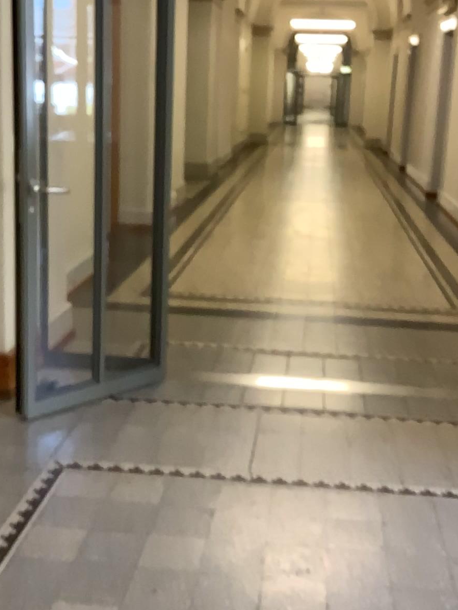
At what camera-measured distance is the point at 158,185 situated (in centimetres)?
427

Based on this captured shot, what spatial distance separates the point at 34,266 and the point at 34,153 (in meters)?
0.49

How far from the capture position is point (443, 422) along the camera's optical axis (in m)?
3.96

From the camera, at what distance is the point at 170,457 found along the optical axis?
11.5 ft

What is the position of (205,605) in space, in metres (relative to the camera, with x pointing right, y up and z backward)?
(-0.07, -0.88, -2.57)

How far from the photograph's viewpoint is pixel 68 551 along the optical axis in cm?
282

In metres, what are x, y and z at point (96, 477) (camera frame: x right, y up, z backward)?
(-0.51, -0.66, -3.33)

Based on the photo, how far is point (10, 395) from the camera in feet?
12.9

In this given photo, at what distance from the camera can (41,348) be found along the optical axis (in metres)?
4.02

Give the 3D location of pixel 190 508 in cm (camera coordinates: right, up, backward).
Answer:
(-14, -72, -310)

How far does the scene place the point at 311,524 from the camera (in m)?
3.03

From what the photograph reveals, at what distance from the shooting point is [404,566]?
2800 mm

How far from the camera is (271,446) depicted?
3640mm
